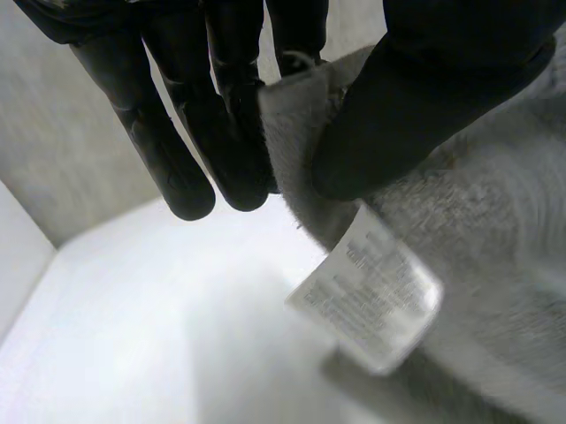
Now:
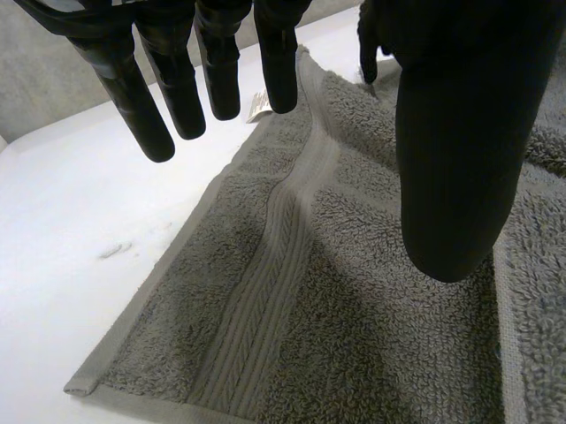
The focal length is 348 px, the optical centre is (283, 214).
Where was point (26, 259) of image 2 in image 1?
out of view
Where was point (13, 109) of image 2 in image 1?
[64, 215]
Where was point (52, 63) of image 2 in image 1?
[106, 167]
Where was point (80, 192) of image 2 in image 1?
[159, 332]
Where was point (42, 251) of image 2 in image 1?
out of view
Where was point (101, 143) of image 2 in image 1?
[165, 257]
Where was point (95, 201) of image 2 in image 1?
[183, 351]
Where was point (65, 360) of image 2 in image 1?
out of view
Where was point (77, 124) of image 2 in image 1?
[130, 228]
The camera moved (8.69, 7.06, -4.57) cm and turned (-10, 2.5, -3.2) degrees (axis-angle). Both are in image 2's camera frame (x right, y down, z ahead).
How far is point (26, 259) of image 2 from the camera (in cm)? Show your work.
Match in image 1: out of view, so can't triangulate
Estimated depth ≈ 29.6 cm
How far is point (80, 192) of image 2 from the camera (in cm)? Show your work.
Match in image 1: (159, 332)
Lens distortion: small
With the camera's turn undone = (159, 332) rotated by (10, -2.5, 3.2) degrees = (142, 262)
Parallax in y = 262 − 192 = 70 px
Pixels from centre = 262 − 214 = 48 px
Depth = (focal length × move down − pixels from centre × move ahead) / parallax = (348 × 7.06 − 48 × (-4.57)) / 70 = (2456.88 − (-219.36)) / 70 = 2676.24 / 70 = 38.2 cm
